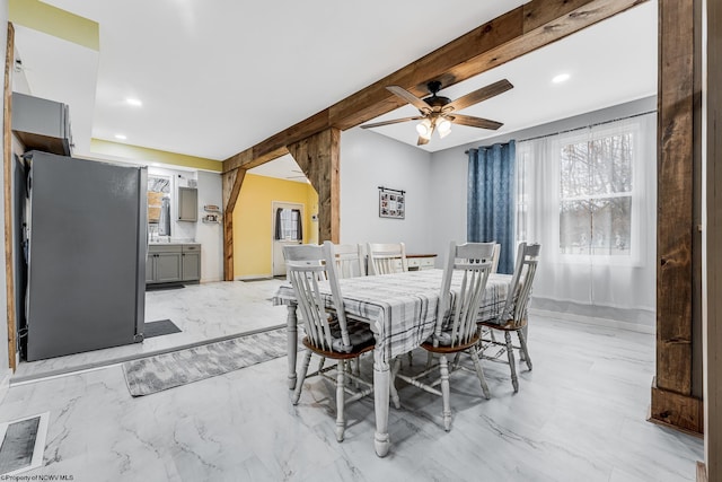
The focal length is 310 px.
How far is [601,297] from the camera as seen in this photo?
147 inches

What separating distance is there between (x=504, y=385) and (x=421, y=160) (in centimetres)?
409

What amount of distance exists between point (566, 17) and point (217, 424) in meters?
3.26

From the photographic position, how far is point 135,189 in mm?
2932

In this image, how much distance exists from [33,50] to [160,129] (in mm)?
2306

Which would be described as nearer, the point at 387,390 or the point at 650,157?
the point at 387,390

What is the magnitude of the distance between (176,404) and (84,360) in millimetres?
1263

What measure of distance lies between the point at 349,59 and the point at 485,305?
2413 millimetres

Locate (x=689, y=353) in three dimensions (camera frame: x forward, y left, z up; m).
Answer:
(1.65, -1.75, -0.60)

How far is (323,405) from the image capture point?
1928 millimetres

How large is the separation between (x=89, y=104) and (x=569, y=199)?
19.5ft

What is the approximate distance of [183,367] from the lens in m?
2.48

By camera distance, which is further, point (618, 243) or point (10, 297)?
point (618, 243)

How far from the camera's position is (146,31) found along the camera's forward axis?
97.4 inches

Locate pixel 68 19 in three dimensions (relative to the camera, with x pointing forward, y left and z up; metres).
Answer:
(2.33, 2.20, 1.66)

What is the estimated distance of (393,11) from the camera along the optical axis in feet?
7.32

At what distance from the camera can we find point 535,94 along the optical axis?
11.1 ft

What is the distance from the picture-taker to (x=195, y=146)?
5676mm

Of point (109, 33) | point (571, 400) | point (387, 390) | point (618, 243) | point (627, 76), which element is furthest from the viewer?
point (618, 243)

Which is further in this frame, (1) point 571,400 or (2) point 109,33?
(2) point 109,33

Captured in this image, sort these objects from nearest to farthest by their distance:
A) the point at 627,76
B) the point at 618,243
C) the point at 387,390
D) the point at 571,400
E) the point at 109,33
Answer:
the point at 387,390, the point at 571,400, the point at 109,33, the point at 627,76, the point at 618,243

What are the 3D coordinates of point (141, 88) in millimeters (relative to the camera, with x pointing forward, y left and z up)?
(3430, 2431, 1687)

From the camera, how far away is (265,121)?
4.36m
